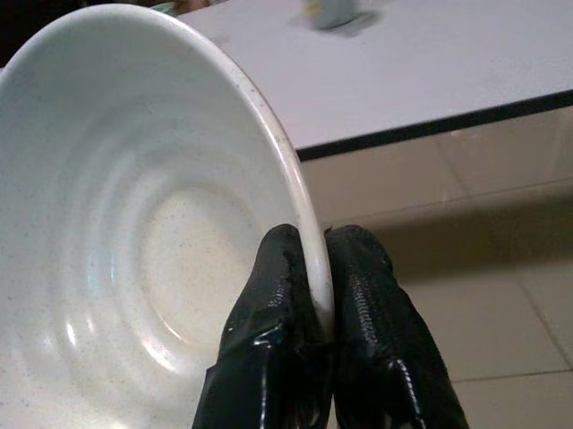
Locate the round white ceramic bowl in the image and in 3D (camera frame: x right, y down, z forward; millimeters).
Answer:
[135,223], at (-61, 5, 147)

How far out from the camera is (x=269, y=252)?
0.241 feet

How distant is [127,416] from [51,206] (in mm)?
88

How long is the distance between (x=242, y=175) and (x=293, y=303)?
2.44 inches

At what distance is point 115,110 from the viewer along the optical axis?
0.427ft

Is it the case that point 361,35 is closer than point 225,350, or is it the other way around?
point 225,350

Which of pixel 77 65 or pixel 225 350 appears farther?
pixel 77 65

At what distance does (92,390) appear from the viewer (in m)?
0.144

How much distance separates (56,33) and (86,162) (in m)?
0.052

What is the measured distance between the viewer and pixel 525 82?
12.24 inches

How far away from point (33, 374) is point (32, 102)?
0.106 meters

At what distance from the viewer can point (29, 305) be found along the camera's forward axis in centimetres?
14.9

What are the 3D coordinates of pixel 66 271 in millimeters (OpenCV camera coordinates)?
(-92, 25, 151)

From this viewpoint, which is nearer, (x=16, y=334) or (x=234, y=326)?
(x=234, y=326)

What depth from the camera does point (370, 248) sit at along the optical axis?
0.077 metres

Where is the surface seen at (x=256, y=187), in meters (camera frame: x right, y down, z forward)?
(-0.009, -0.007, 0.112)

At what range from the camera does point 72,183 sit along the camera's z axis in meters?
0.146

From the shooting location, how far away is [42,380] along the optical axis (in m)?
0.144
